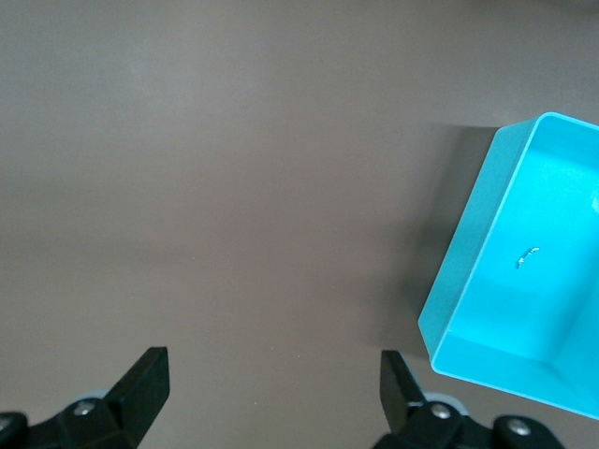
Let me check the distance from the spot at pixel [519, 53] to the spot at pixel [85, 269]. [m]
Close to 0.667 meters.
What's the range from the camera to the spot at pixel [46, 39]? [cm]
Its depth is about 46.6 centimeters.
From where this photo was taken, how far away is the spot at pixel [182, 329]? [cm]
Somewhere near 55.1 centimeters.
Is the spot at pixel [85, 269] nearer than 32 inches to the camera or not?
yes
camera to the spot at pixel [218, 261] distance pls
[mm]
Roughly 525 millimeters.
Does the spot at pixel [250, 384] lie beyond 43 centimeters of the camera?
yes
